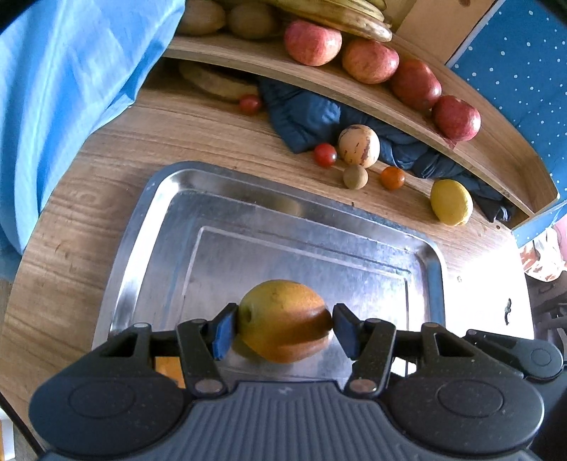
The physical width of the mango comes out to 5.1 centimeters.
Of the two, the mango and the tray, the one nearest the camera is the mango.
